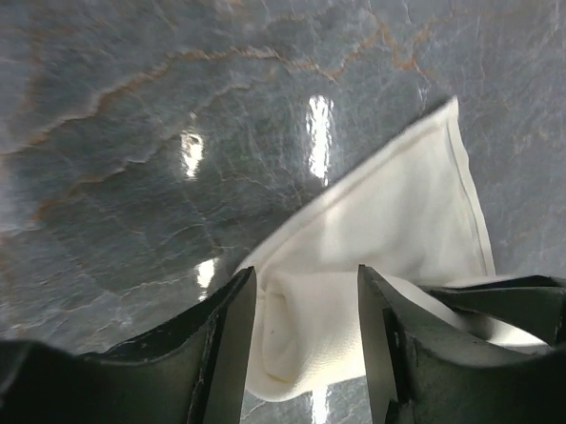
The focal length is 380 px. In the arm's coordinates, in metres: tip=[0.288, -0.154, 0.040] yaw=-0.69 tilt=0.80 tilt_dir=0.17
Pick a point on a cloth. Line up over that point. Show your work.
Cloth: at (403, 216)
Going straight down, the gripper lands at: (266, 252)
Error right in the picture ≈ 0.093 m
Error up in the picture ≈ 0.003 m
Picture right, in the arm's axes = (cos(yaw), sin(yaw)) = (cos(-0.69), sin(-0.69)) = (0.771, -0.637)
Picture up, in the arm's axes = (-sin(yaw), cos(yaw)) = (0.637, 0.771)
Move = error right × picture right + error up × picture up = 0.093 × (0.771, -0.637) + 0.003 × (0.637, 0.771) = (0.074, -0.057) m
Goal = tip + move = (0.288, -0.154) + (0.074, -0.057) = (0.362, -0.211) m
Distance to move = √(0.074² + (-0.057)²) = 0.093 m
Lined up before the move (within 0.02 m)? 0.093 ≥ 0.02, so no
